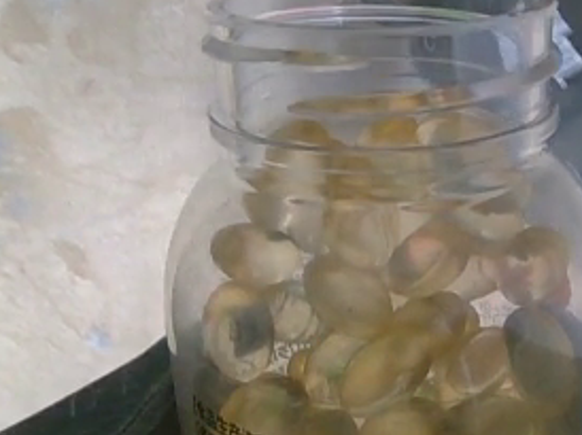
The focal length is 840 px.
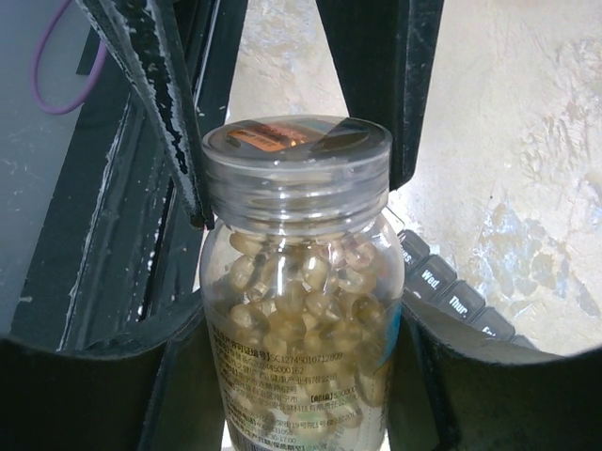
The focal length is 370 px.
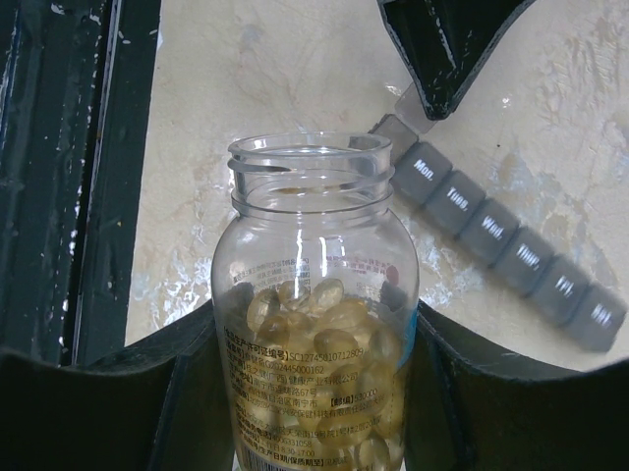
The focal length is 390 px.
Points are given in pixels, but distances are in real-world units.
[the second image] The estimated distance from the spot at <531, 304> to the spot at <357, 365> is 277 mm.
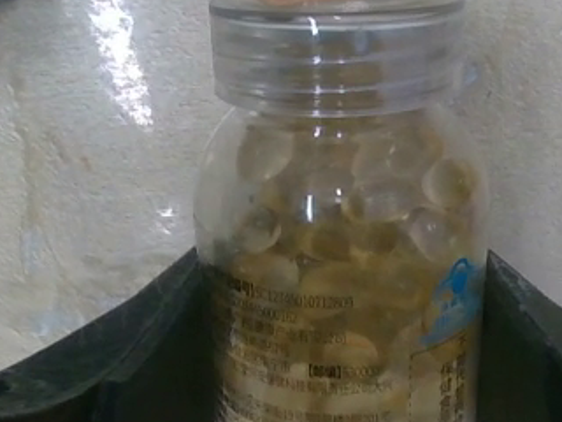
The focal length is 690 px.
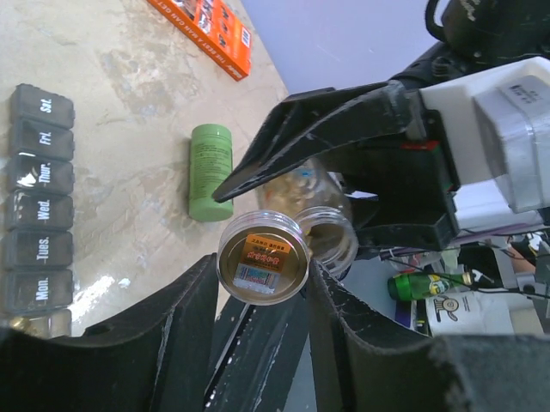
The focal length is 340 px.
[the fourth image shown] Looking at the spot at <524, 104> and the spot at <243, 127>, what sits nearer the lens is the spot at <243, 127>.
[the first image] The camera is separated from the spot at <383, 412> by 82 mm.
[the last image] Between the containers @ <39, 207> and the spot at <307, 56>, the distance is 596 mm.
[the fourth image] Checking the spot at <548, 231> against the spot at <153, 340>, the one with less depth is the spot at <153, 340>.
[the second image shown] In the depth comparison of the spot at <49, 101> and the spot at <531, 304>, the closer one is the spot at <531, 304>.
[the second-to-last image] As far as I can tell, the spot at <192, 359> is 111 mm from the camera.
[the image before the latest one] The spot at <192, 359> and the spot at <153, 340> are 17 mm apart.
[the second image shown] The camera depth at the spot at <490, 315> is 279 mm.
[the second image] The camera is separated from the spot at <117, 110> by 371 mm.
